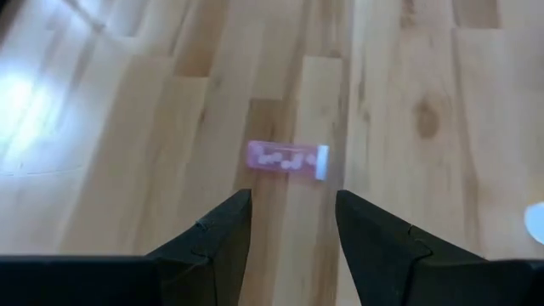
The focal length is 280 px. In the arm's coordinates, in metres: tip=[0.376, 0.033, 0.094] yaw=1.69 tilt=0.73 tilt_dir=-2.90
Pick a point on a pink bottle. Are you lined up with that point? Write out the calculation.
Pink bottle: pixel (288, 160)
Spot straight below the gripper: (303, 232)
Error right in the picture ≈ -0.009 m
Error up in the picture ≈ 0.058 m
Picture right, in the arm's axes = (cos(yaw), sin(yaw)) = (cos(1.69), sin(1.69)) = (-0.119, 0.993)
Picture up, in the arm's axes = (-sin(yaw), cos(yaw)) = (-0.993, -0.119)
Move = error right · picture right + error up · picture up = -0.009 · (-0.119, 0.993) + 0.058 · (-0.993, -0.119) = (-0.057, -0.016) m
New position = tip + move = (0.376, 0.033) + (-0.057, -0.016) = (0.319, 0.017) m
Distance to move = √((-0.057)² + (-0.016)²) = 0.059 m
Lined up (within 0.02 m)? 0.059 ≥ 0.02, so no
